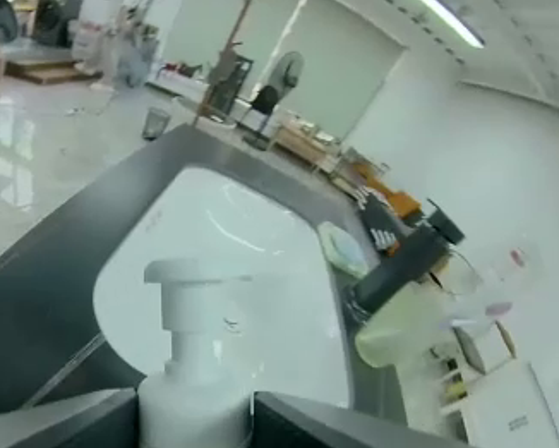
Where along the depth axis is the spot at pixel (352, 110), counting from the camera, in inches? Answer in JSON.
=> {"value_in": 167.3}
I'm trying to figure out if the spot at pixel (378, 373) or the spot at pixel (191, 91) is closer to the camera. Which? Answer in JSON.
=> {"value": "spot at pixel (378, 373)"}
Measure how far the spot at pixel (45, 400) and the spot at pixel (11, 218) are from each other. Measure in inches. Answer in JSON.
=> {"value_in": 54.2}
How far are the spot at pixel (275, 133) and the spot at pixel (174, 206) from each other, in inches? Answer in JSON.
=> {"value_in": 154.1}
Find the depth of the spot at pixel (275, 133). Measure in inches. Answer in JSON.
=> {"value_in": 158.0}
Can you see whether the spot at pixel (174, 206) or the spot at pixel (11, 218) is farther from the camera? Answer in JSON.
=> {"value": "spot at pixel (11, 218)"}
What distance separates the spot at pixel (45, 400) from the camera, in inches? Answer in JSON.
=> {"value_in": 3.6}
